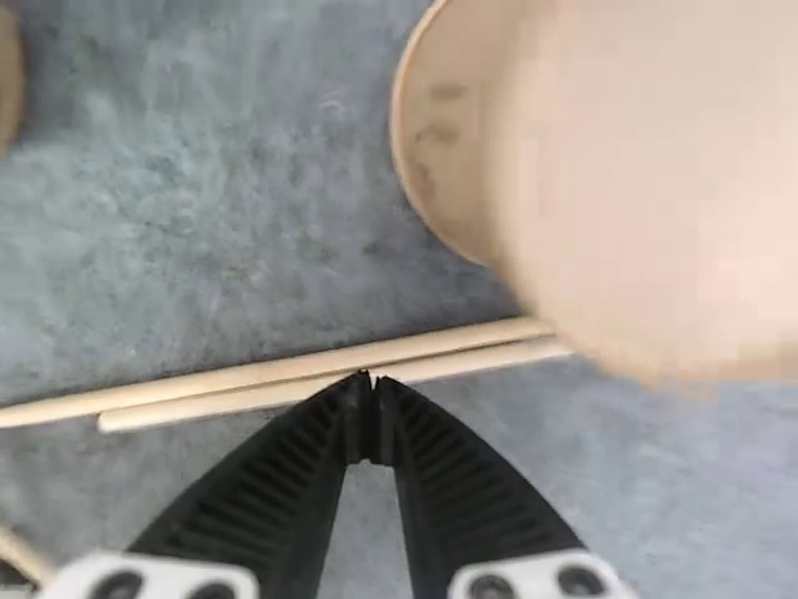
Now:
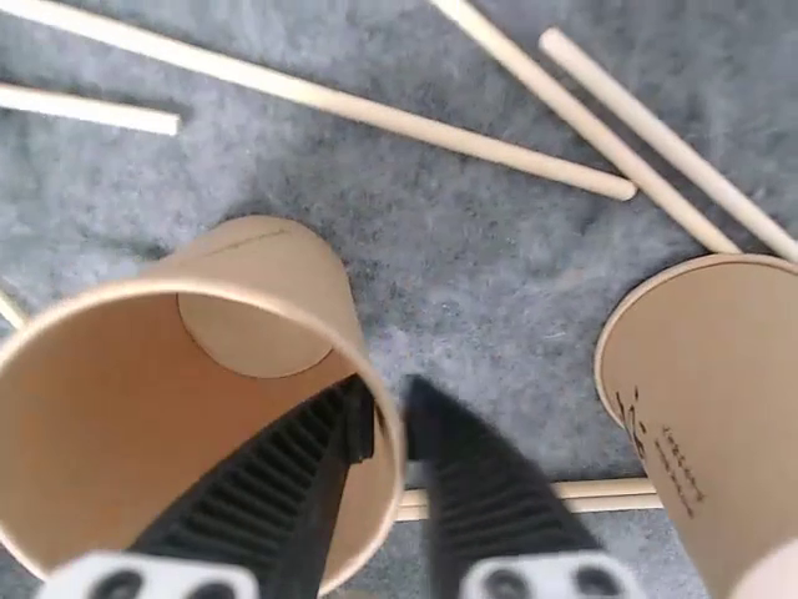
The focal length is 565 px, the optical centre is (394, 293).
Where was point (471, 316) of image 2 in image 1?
[208, 104]
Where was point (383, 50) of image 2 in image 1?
out of view
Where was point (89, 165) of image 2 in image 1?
out of view
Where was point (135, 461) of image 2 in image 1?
out of view
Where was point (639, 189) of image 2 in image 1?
out of view
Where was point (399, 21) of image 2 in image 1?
out of view
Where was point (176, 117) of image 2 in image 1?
out of view
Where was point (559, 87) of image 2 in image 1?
out of view
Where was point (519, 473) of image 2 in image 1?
on the gripper
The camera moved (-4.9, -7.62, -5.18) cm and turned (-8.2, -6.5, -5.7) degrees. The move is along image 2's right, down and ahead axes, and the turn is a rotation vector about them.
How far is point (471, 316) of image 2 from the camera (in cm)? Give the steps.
Match in image 1: (208, 104)
Lens distortion: small
With the camera's turn undone = (208, 104) rotated by (8.2, 6.5, 5.7) degrees = (292, 1)
Parallax in y = 1 - 316 = -315 px
Pixels from centre = 1 - 293 = -292 px
Depth = (focal length * move down - pixels from centre * move ahead) / parallax = (565 * (-7.62) - (-292) * (-5.18)) / (-315) = (-4305.3 - 1512.56) / (-315) = -5817.86 / (-315) = 18.5 cm
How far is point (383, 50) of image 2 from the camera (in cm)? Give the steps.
Match in image 1: out of view, so can't triangulate
Estimated depth ~ 15.2 cm
